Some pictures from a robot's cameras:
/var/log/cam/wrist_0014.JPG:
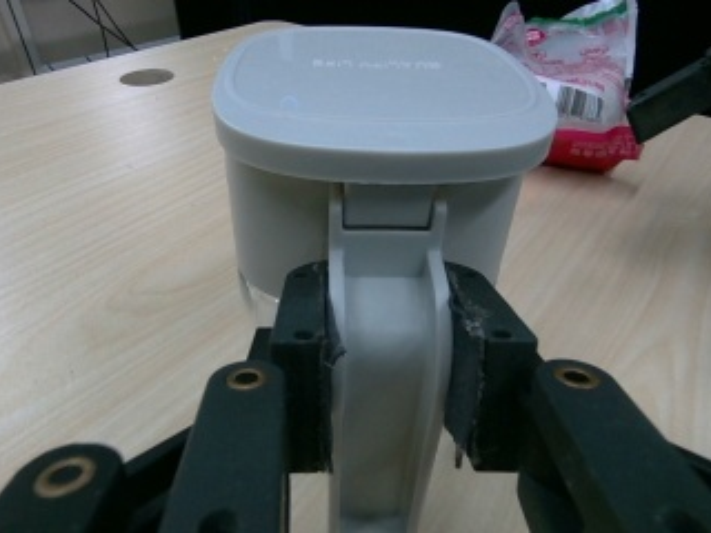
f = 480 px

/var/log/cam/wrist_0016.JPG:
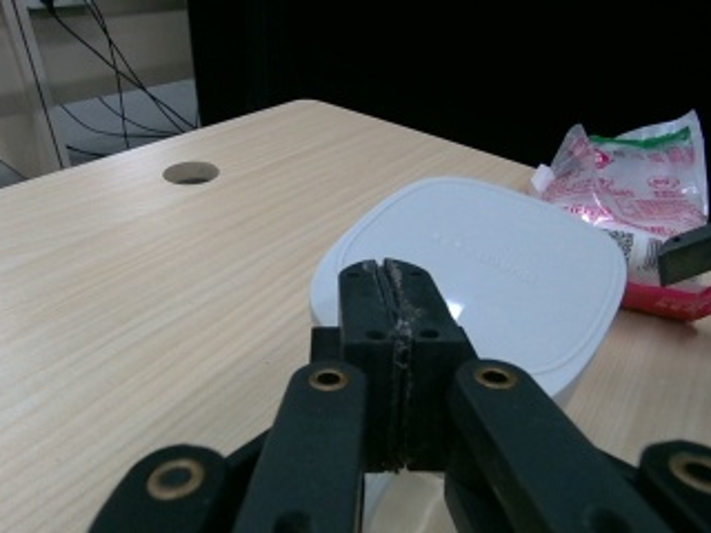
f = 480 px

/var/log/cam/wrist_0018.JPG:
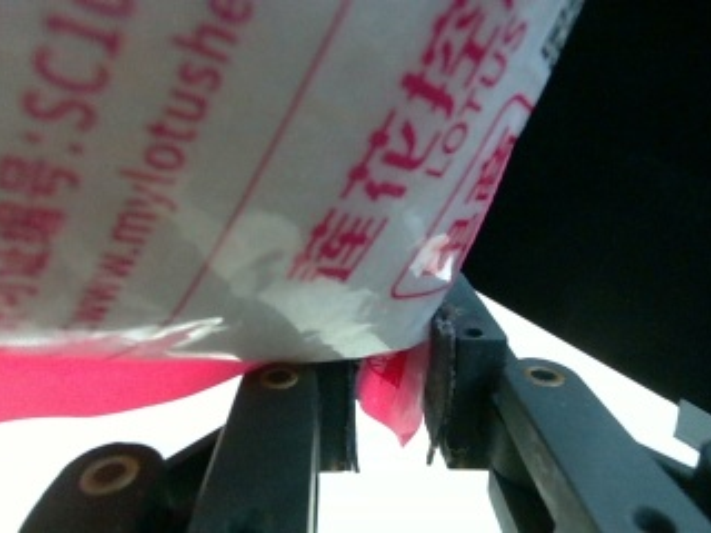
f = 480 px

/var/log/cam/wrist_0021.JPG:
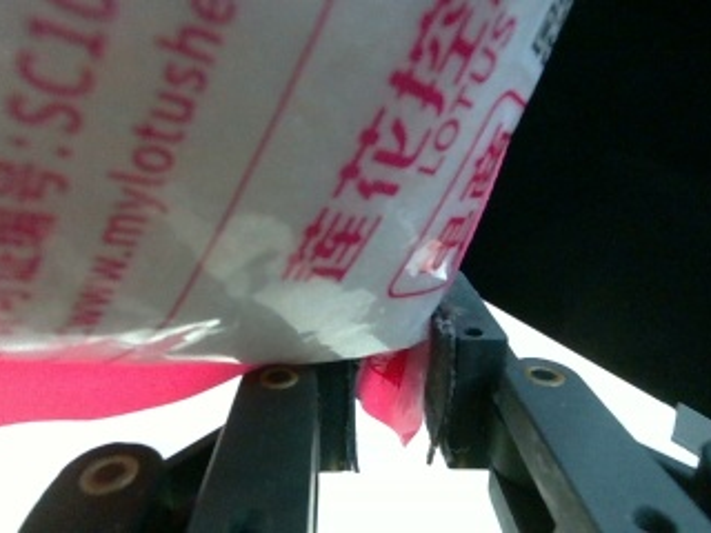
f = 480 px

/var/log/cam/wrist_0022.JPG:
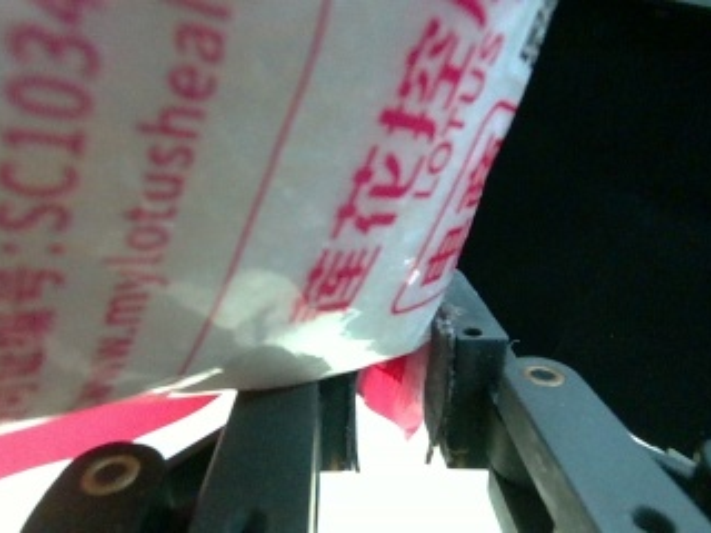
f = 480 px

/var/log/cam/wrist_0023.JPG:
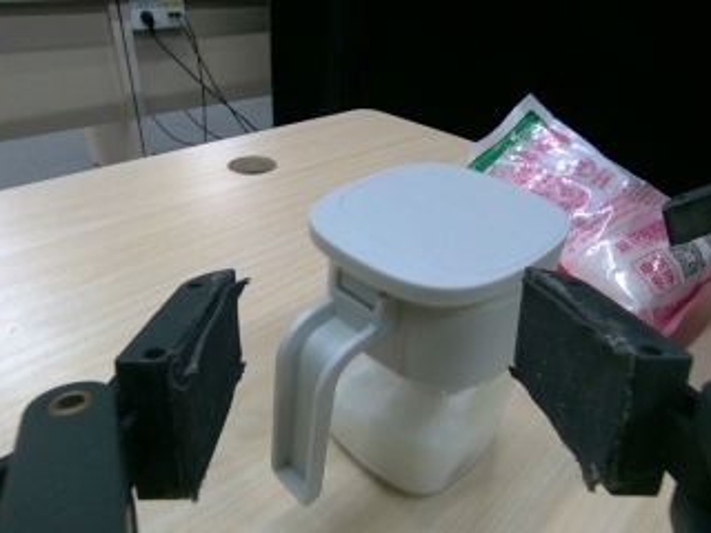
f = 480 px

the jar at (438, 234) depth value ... 0.156 m
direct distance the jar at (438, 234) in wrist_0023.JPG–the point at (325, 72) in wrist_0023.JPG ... 1.328 m
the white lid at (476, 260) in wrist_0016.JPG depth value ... 0.133 m
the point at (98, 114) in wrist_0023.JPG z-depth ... 1.496 m
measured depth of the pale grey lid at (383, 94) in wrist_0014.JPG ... 0.094 m
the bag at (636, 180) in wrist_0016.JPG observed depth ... 0.368 m
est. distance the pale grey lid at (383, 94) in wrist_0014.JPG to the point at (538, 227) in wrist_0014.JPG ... 0.205 m
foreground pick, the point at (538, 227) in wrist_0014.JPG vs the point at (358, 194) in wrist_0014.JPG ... The point at (358, 194) in wrist_0014.JPG
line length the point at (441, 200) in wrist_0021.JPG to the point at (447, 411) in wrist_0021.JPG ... 0.037 m
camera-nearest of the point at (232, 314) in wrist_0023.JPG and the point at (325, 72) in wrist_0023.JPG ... The point at (232, 314) in wrist_0023.JPG
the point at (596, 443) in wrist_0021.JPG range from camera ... 0.060 m
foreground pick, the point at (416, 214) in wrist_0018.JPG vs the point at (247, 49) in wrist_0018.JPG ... The point at (247, 49) in wrist_0018.JPG
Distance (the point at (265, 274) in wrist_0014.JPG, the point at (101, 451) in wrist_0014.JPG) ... 0.066 m
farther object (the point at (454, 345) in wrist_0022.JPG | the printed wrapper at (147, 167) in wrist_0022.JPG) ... The point at (454, 345) in wrist_0022.JPG
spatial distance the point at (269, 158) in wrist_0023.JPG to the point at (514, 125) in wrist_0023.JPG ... 0.245 m
